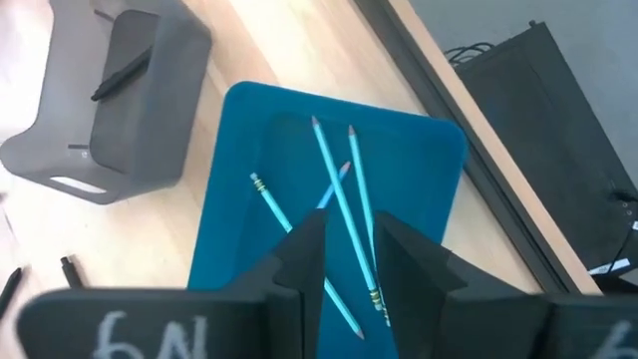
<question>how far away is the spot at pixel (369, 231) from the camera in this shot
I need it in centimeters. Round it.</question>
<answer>30 cm.</answer>
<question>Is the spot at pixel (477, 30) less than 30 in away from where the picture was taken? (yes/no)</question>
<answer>No.</answer>
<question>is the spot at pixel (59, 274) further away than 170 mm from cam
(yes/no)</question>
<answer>Yes.</answer>
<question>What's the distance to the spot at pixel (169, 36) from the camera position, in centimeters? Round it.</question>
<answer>26 cm.</answer>
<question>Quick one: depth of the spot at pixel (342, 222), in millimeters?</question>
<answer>305 mm.</answer>
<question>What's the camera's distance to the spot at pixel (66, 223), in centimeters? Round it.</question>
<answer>38 cm.</answer>
